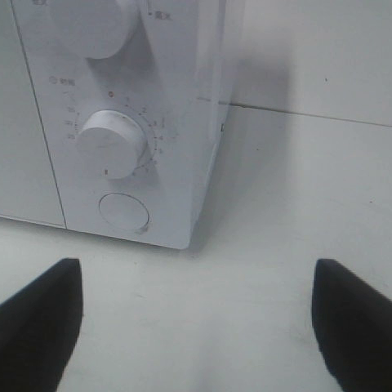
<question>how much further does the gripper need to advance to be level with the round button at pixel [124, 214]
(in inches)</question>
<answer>6.1 inches.</answer>
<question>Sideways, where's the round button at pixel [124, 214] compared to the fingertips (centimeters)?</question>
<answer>Left: 4.9 centimeters.</answer>
